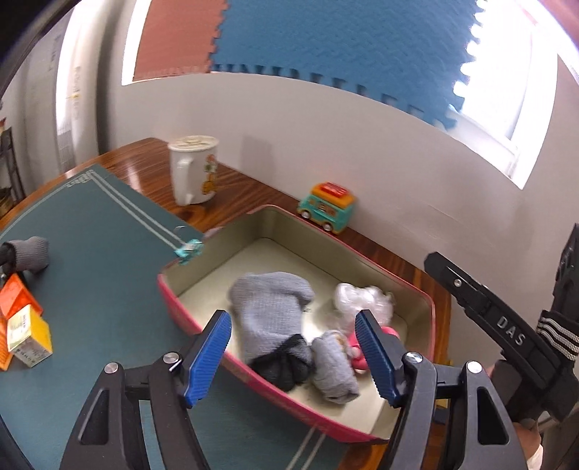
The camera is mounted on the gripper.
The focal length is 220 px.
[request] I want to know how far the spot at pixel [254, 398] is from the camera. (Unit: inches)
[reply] 6.5 in
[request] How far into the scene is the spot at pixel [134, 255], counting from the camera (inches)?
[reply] 9.5 in
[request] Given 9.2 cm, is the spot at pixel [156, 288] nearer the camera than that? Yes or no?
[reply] no
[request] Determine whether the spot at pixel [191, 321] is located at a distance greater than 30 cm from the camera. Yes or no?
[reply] no
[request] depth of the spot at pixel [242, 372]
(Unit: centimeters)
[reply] 14.1 cm
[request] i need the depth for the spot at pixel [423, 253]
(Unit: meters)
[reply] 0.332 m
